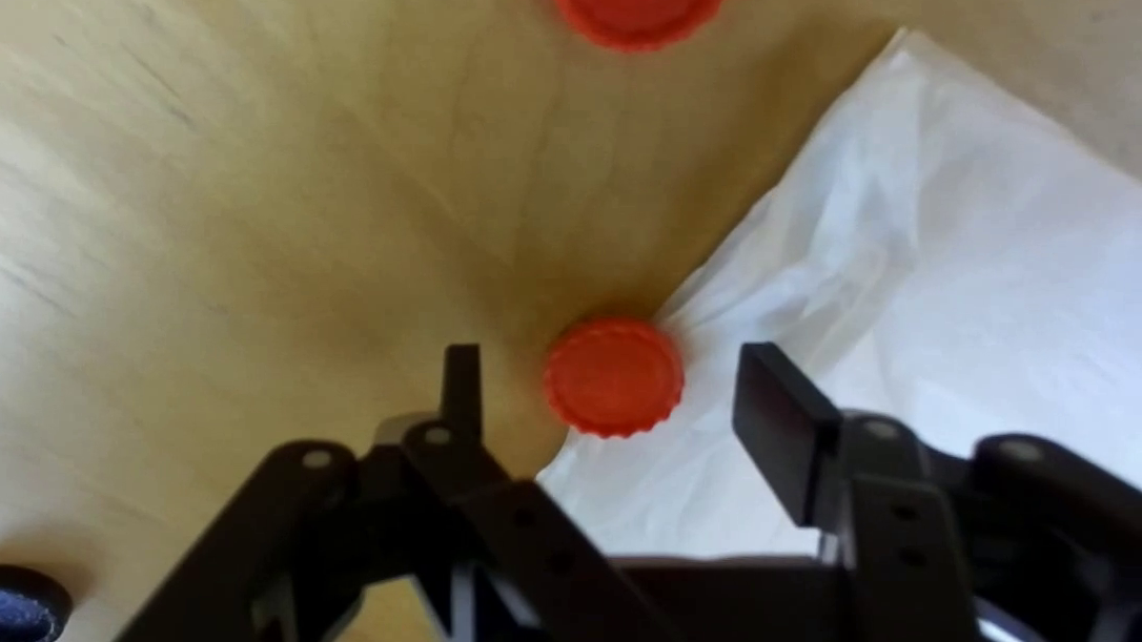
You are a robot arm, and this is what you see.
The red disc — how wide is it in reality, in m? 0.033
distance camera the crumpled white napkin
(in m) 0.174
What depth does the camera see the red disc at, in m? 0.179
